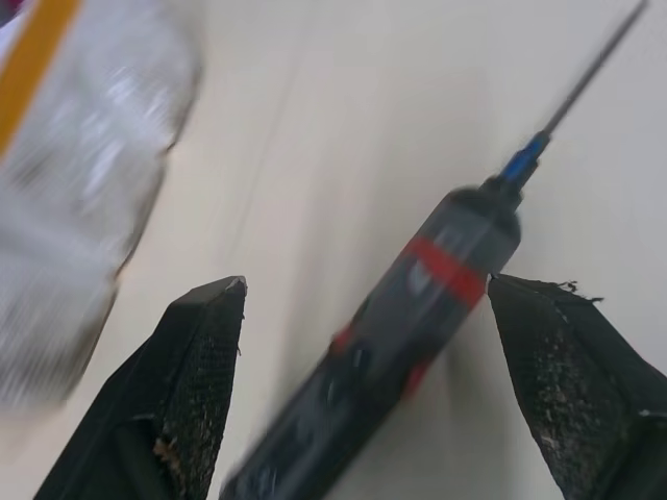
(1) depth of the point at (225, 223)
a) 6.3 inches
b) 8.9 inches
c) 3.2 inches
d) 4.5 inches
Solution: b) 8.9 inches
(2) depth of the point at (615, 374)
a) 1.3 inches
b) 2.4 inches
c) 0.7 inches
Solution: b) 2.4 inches
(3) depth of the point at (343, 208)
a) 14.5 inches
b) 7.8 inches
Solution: b) 7.8 inches
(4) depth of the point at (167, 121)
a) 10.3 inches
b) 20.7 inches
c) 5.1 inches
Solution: a) 10.3 inches
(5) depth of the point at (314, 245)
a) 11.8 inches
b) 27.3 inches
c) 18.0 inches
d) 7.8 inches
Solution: d) 7.8 inches
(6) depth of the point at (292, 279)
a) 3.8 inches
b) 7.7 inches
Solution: b) 7.7 inches
